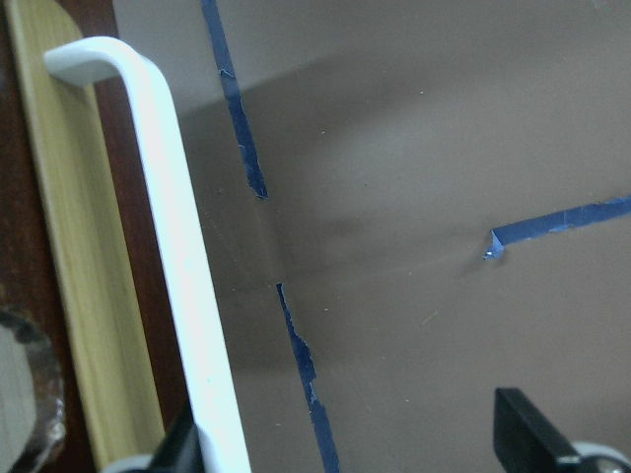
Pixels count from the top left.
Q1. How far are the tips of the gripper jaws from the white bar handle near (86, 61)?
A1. roughly 14.4 cm

